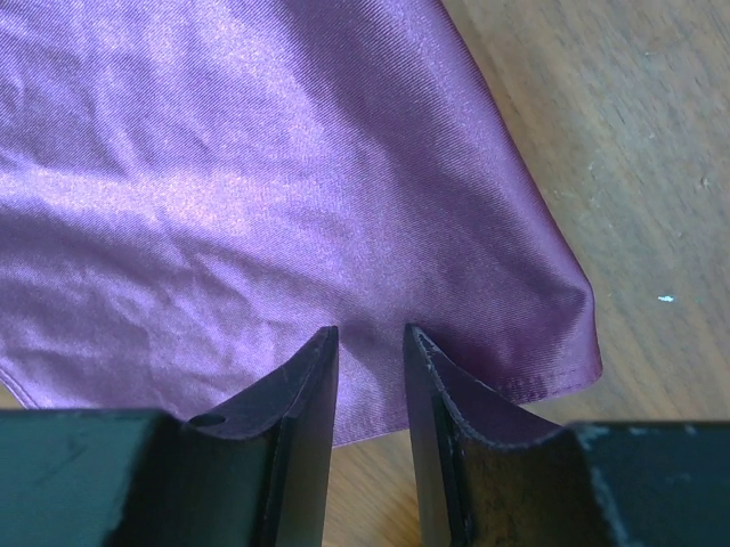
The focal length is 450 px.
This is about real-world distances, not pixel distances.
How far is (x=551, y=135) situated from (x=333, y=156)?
0.063 m

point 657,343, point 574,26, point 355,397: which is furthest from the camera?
point 355,397

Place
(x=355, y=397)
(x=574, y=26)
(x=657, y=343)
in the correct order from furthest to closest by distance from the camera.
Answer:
1. (x=355, y=397)
2. (x=657, y=343)
3. (x=574, y=26)

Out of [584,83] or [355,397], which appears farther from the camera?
[355,397]

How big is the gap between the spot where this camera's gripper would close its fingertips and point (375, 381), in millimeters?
27

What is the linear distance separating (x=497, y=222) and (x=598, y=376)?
0.195ft

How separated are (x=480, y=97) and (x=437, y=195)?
3.0 cm

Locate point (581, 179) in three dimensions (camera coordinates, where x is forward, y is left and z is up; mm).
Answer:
(121, -56, 27)

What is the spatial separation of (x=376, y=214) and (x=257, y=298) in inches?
2.16

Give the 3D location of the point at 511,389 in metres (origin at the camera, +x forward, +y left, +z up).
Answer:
(0.151, -0.046, -0.037)

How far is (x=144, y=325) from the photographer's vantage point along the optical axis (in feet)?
0.585

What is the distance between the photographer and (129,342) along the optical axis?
0.602 feet

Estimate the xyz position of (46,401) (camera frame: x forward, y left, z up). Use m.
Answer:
(0.203, 0.150, -0.055)

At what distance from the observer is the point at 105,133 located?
0.486 feet

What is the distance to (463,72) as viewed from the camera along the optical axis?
117 mm

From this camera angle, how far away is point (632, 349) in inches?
5.49

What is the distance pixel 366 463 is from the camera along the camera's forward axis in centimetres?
18.4

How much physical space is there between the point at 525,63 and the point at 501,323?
0.254 ft

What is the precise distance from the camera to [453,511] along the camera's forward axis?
0.063 meters

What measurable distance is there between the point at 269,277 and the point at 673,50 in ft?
0.430

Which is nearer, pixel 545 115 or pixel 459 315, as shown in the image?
pixel 545 115

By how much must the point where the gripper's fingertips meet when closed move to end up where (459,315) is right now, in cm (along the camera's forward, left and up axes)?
(0.1, -3.0, 0.6)

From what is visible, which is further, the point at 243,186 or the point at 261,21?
the point at 243,186

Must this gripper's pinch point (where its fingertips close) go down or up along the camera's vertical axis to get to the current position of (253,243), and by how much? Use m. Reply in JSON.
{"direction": "up", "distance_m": 0.031}

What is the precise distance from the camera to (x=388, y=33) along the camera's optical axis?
0.118 metres

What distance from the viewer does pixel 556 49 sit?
0.358 feet

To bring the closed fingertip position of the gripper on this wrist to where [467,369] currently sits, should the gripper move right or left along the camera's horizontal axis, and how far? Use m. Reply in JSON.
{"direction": "right", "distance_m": 0.034}
